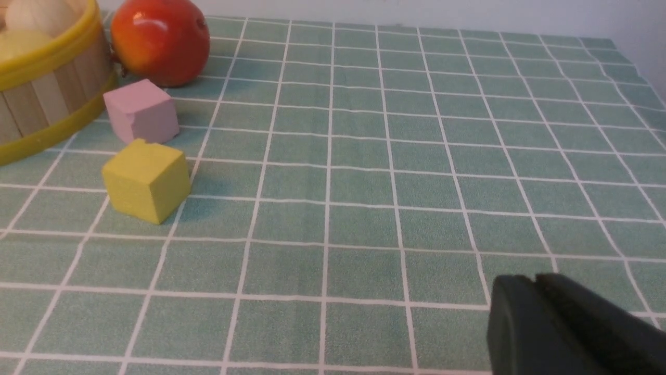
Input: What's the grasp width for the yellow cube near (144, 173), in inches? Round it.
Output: Approx. 2 inches.
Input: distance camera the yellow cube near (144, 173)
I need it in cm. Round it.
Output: Approx. 28 centimetres.
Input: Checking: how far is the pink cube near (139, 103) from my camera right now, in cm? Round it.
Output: Approx. 34 centimetres.
